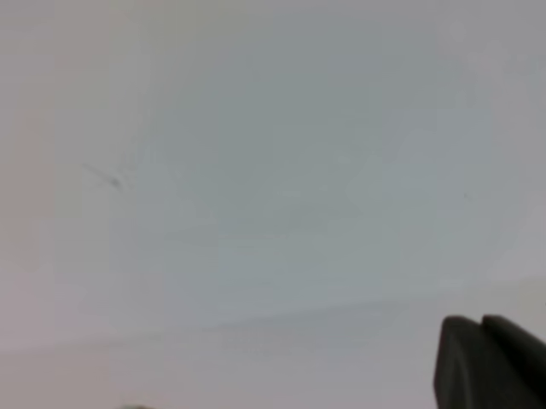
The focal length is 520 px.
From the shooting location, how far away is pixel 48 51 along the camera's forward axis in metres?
0.53

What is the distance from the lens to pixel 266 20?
52.5 cm

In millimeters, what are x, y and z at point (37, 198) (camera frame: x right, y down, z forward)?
(-249, -24, 575)

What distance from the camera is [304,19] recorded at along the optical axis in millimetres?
525

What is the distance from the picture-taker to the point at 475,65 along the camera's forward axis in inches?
21.52

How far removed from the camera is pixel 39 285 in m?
0.61

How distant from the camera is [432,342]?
55.1cm

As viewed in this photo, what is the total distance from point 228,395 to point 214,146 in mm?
260

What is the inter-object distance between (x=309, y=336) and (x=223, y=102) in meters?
0.28

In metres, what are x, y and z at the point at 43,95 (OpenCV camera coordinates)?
(-0.227, -0.129, 0.540)

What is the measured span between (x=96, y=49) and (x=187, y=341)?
0.34m

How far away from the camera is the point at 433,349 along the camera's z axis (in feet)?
1.76

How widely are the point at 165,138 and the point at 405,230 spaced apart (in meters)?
0.30

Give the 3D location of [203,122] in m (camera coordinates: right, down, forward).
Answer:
(-0.065, -0.105, 0.561)

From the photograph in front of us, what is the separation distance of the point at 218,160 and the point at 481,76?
293mm

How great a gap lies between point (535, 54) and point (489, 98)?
0.06 metres

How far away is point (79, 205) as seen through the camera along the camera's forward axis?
58.3 cm

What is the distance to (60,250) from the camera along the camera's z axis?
0.60 metres
